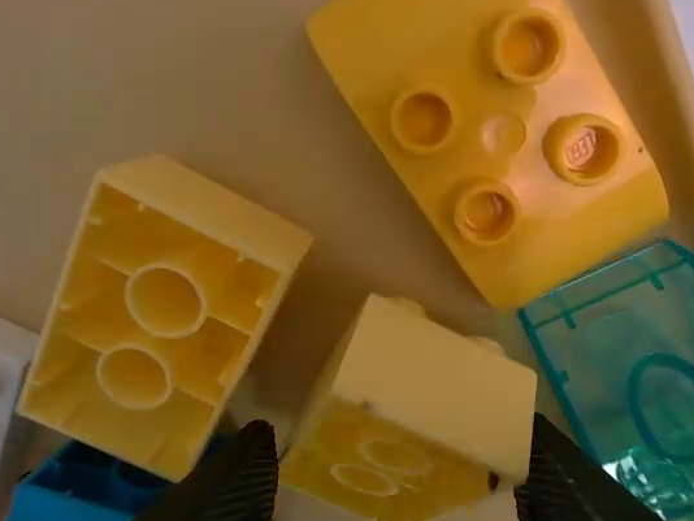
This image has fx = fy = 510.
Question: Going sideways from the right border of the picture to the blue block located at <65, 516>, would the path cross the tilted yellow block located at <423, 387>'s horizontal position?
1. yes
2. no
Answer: 1

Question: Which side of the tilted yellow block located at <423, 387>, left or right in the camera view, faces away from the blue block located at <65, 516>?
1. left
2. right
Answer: 2

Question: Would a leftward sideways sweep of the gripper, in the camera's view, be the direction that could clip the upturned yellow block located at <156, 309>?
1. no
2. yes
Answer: 2

